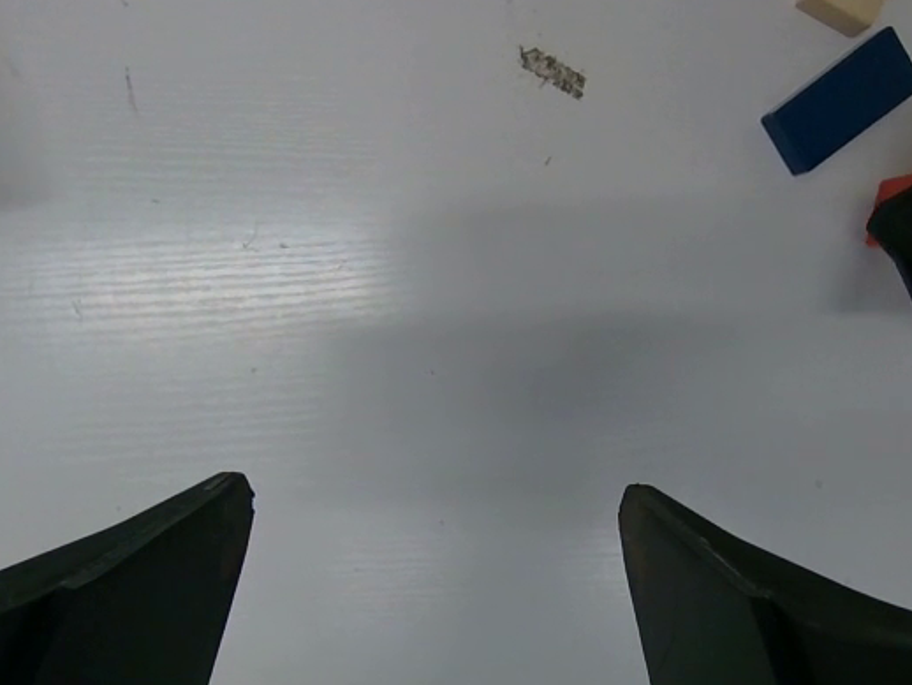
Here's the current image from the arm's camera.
Prompt: For a narrow frame that holds only half the photo, left or right, which half should go in so the blue block at pixel (875,76) is excluded?
Response: left

Prompt: If you swept your gaze across the photo from one side edge to the other, which edge, right or left, should you start from to reach the blue block at pixel (875,76) as early as possible?
Response: right

